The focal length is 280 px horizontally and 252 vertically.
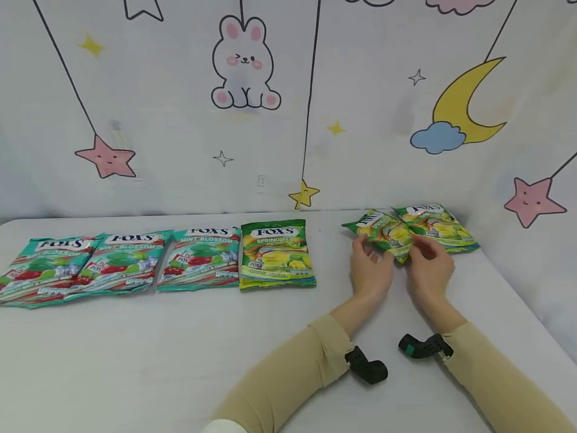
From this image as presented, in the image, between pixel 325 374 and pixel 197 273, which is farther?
pixel 197 273

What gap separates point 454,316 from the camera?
1.375 ft

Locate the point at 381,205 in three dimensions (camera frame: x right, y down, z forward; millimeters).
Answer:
(226, -29, 677)

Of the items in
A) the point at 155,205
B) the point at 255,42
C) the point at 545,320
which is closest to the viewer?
the point at 255,42

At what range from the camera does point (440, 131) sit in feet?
1.758

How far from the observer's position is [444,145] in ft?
1.835

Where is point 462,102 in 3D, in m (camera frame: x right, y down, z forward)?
(0.309, -0.223, 0.490)

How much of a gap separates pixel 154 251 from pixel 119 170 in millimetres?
190

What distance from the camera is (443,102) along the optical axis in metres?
0.494

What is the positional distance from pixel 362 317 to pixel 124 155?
52.0 cm

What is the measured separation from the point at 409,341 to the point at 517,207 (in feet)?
1.136

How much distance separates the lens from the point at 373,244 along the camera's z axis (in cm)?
56.8

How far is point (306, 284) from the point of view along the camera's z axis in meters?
0.505

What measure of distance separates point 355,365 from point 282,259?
222 mm

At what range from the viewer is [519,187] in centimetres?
50.6

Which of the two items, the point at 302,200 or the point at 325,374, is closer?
the point at 325,374

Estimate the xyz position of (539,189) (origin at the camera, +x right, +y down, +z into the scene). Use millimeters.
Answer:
(430, -52, 471)

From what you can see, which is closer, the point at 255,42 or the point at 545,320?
the point at 255,42

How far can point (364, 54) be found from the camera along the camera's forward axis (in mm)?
438

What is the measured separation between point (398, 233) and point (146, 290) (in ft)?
1.606

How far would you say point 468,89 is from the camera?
474 millimetres

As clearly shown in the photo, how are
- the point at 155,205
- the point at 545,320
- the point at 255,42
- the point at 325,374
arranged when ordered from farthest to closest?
1. the point at 155,205
2. the point at 545,320
3. the point at 255,42
4. the point at 325,374

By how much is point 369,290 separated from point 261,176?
33.1cm
